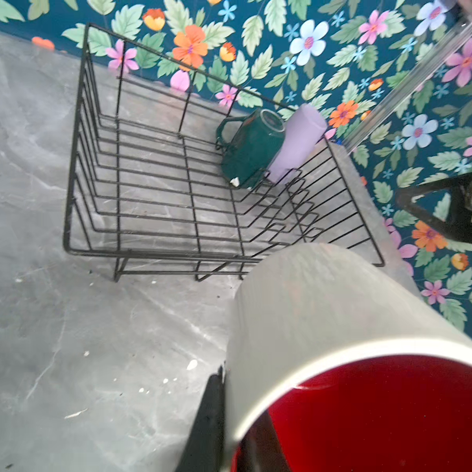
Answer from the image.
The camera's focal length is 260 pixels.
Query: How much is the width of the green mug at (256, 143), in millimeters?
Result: 107 millimeters, roughly.
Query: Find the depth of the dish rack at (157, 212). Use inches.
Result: Somewhere near 16.0 inches.
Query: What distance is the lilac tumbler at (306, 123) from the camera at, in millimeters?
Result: Around 460 millimeters.
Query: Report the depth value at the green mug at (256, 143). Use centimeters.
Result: It's about 41.7 centimeters away.
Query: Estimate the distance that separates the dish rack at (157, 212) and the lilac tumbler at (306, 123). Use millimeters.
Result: It's about 292 millimeters.
